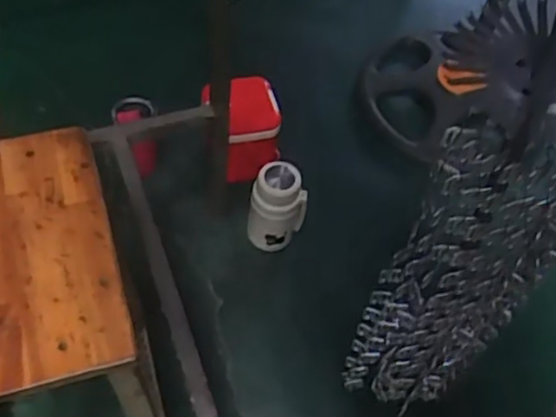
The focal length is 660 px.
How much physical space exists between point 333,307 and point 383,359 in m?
0.346

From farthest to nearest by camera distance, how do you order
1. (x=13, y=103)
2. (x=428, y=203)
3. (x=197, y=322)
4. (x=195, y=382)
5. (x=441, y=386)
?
(x=13, y=103), (x=197, y=322), (x=441, y=386), (x=195, y=382), (x=428, y=203)

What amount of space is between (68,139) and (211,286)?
2.073 feet

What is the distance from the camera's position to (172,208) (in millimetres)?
1386

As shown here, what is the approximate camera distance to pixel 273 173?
4.120 ft

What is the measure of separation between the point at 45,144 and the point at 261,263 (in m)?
0.709

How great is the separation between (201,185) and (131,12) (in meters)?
0.491

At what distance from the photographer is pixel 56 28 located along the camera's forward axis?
1.563m

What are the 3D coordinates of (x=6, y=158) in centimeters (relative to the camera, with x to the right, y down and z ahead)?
(-29.8, -5.4, 72.8)

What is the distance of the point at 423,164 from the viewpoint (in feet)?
5.045

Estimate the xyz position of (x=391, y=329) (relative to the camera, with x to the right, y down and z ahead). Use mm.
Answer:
(164, 175, 963)

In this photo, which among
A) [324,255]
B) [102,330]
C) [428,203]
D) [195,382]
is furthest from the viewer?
[324,255]

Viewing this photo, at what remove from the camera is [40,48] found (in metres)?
1.582

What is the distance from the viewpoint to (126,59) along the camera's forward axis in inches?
64.73

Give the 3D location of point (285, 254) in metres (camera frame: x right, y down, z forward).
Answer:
(0.016, 0.098, 1.403)

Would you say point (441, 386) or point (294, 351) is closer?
point (441, 386)

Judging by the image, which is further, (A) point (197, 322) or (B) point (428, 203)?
(A) point (197, 322)

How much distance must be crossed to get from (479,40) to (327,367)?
2.635ft

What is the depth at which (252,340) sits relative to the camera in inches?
50.96

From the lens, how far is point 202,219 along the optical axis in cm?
139.8

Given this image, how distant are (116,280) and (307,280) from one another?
0.761m

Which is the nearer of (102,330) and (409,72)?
(102,330)

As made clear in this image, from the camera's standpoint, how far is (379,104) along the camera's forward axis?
5.532ft
